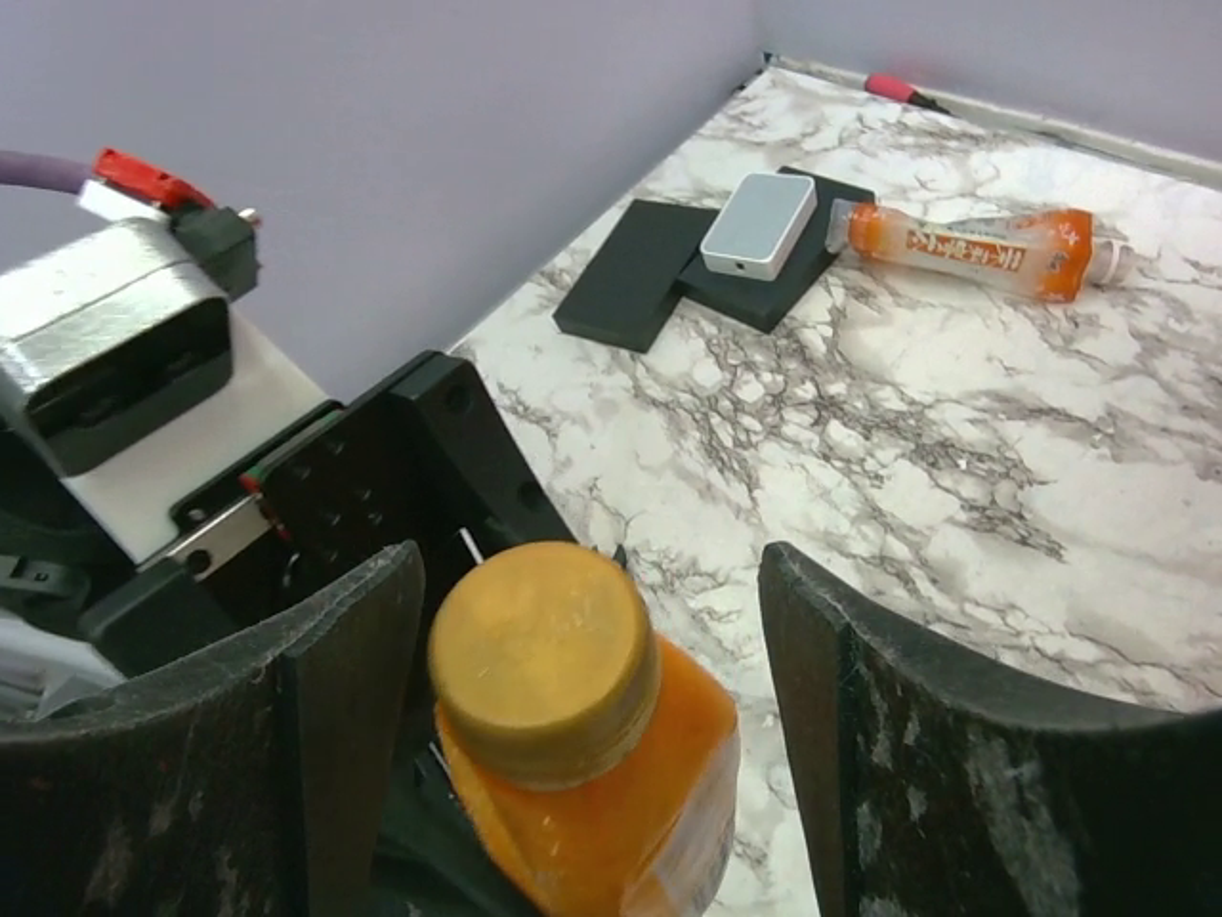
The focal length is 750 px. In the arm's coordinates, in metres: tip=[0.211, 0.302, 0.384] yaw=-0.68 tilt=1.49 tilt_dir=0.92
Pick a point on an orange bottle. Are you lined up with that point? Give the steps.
Orange bottle: pixel (592, 740)
Where the gripper would land if lowered straight down: (587, 562)
Error right in the image ≈ 0.004 m
Error up in the image ≈ -0.037 m
Image right, in the arm's axes = (cos(yaw), sin(yaw)) = (cos(-0.68), sin(-0.68)) = (0.778, -0.629)
Image up, in the arm's axes = (-sin(yaw), cos(yaw)) = (0.629, 0.778)
Move = error right · image right + error up · image up = 0.004 · (0.778, -0.629) + (-0.037) · (0.629, 0.778) = (-0.020, -0.031) m
Target = tip + move = (0.211, 0.302) + (-0.020, -0.031) = (0.191, 0.271) m
Length of the move = √((-0.020)² + (-0.031)²) = 0.037 m
Lined up (within 0.02 m)? 0.037 ≥ 0.02, so no
